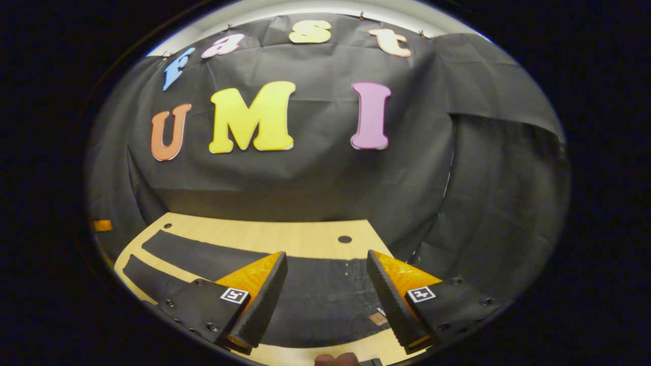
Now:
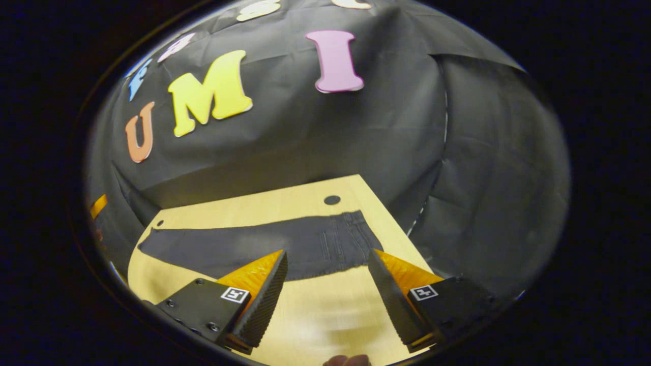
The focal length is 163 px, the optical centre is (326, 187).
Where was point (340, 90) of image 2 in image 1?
[369, 148]
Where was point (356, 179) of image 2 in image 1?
[365, 223]
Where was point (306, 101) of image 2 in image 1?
[340, 153]
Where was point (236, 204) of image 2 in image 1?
[256, 230]
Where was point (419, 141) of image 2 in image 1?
[422, 196]
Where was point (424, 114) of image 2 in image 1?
[431, 173]
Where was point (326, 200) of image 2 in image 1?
[340, 239]
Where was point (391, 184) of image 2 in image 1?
[393, 230]
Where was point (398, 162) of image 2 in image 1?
[401, 212]
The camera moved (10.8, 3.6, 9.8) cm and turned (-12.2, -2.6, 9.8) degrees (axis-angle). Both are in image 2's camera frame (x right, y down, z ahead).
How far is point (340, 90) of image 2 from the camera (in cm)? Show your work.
Match in image 1: (369, 148)
Lens distortion: too large to triangulate
Depth ≈ 46.3 cm
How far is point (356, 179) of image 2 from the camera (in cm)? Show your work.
Match in image 1: (365, 223)
Lens distortion: too large to triangulate
Depth ≈ 62.0 cm
